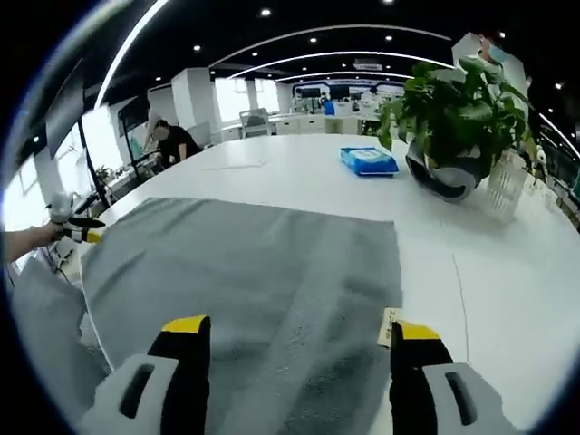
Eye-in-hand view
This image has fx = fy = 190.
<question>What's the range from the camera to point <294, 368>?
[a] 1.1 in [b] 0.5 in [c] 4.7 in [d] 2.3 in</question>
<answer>c</answer>
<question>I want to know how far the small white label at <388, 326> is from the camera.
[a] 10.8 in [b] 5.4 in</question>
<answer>b</answer>
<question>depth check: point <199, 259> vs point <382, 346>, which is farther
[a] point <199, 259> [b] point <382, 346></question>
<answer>a</answer>
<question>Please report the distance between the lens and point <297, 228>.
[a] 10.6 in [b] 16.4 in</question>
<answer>a</answer>
